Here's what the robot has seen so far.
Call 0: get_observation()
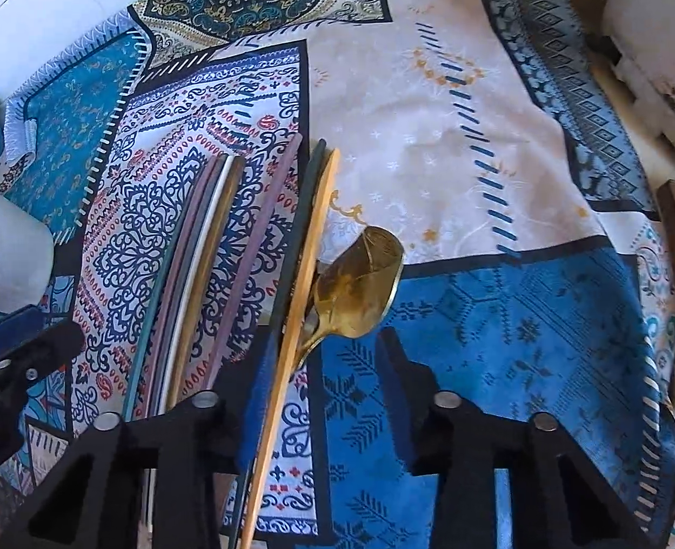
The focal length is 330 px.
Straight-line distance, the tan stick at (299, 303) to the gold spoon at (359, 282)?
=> About 1.3 inches.
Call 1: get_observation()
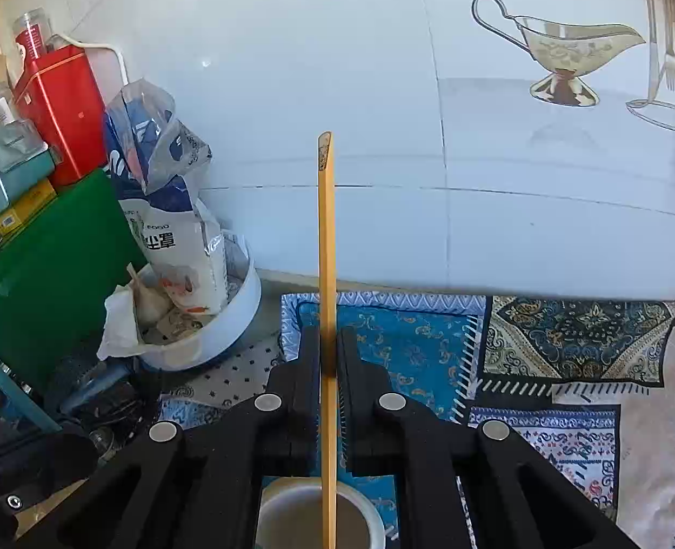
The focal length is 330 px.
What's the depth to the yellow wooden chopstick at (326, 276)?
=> About 5.0 inches.
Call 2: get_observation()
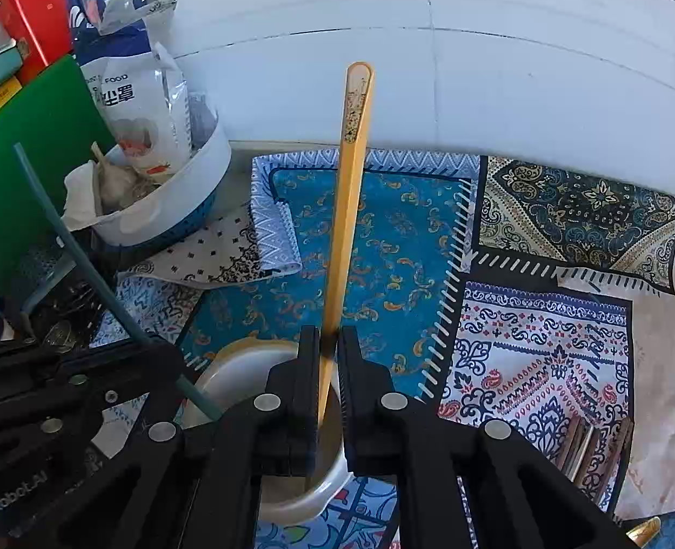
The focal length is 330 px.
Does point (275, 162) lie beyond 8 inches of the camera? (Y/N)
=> Y.
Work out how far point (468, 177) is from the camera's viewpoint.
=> About 11.1 inches.
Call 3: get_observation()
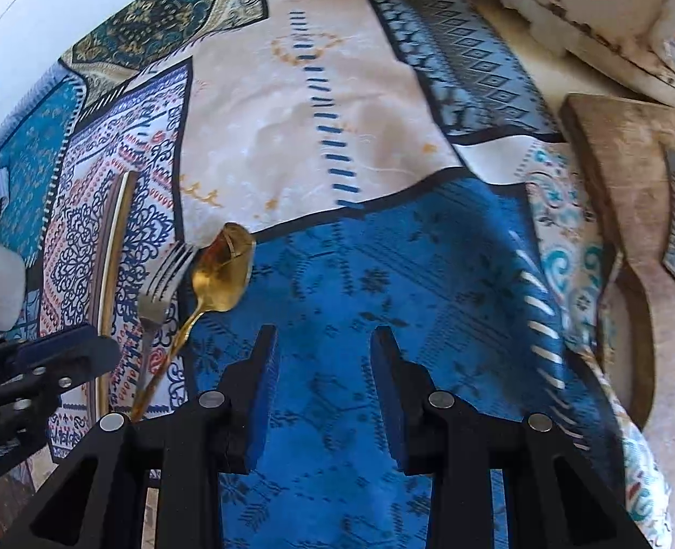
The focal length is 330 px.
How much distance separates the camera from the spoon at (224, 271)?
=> About 6.3 inches.
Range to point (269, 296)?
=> About 6.5 inches.
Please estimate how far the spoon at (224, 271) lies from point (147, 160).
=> About 5.0 inches.
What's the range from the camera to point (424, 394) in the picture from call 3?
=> About 3.2 inches.
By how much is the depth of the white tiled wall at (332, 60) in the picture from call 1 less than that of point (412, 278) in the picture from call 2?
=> 2.3 inches.
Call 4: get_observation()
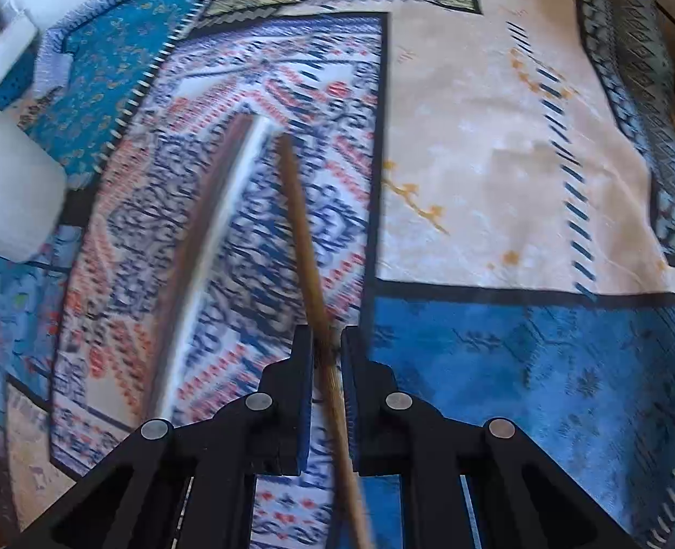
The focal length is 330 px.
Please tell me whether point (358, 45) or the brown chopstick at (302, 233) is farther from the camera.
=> Point (358, 45).
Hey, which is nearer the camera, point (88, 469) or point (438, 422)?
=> Point (438, 422).
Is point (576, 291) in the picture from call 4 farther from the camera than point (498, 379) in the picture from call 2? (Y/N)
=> N.
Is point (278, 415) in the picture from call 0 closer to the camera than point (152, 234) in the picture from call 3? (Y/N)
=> Y.
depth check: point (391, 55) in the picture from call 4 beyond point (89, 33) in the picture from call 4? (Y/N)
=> N.
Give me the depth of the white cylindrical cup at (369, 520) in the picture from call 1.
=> About 6.5 inches.
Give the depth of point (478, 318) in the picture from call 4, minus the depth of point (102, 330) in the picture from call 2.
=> -5.3 inches.
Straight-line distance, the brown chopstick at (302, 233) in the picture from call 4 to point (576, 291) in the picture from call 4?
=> About 5.1 inches.
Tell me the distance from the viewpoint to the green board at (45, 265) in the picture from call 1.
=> About 11.5 inches.
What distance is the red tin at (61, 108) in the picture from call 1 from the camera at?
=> About 11.0 inches.
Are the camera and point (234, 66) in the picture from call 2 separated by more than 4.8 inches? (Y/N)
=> Y.
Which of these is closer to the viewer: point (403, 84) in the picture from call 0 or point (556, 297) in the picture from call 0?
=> Point (556, 297) in the picture from call 0.
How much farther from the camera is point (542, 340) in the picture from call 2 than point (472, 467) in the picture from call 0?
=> 6.7 inches.
